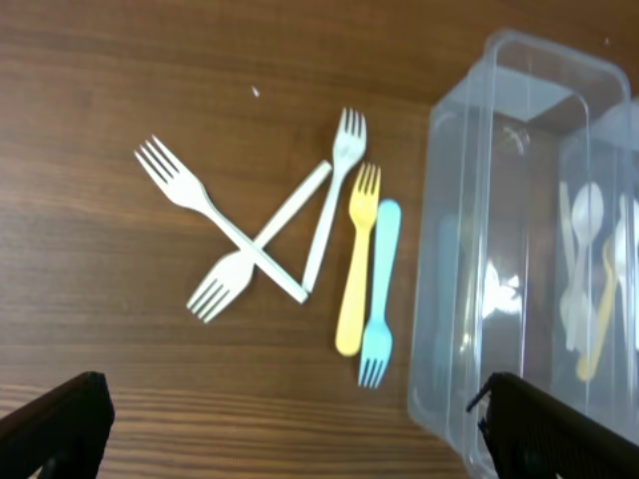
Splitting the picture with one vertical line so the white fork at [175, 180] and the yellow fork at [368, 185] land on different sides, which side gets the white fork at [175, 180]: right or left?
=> left
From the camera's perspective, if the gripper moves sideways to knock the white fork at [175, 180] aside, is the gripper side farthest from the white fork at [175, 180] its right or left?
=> right
